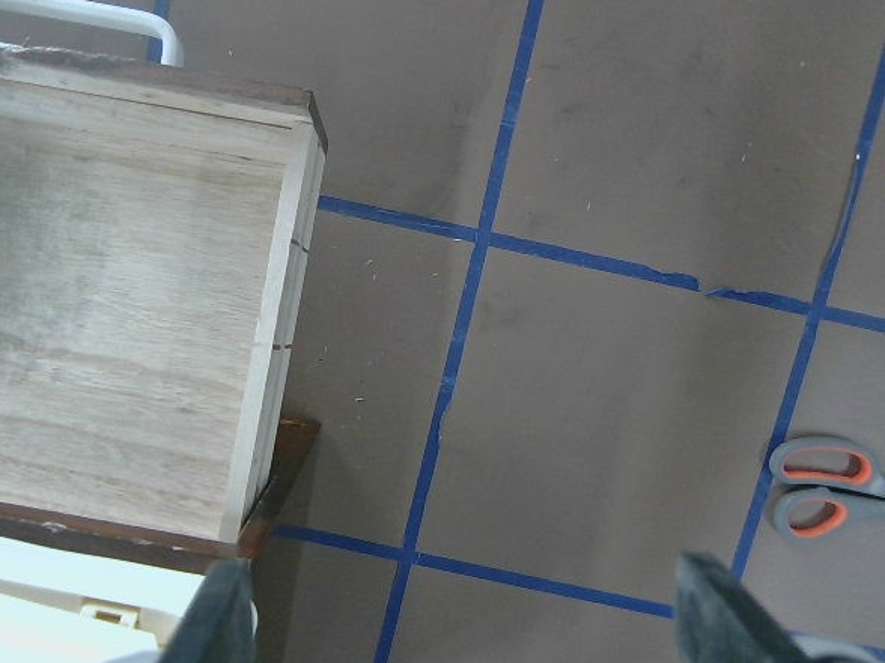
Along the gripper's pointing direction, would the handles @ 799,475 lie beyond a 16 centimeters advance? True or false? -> true
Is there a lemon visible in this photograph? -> No, there is not.
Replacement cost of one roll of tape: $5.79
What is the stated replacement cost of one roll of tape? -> The stated replacement cost is $5.79.
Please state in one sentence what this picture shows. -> The picture shows a brownish-grey surface marked with a grid of blue lines, with a shallow wooden tray-like object on the left and the grey and orange handles of a pair of scissors on the right.
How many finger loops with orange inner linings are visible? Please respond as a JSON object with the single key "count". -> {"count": 2}
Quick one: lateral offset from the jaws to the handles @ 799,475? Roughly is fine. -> right by 26 centimeters
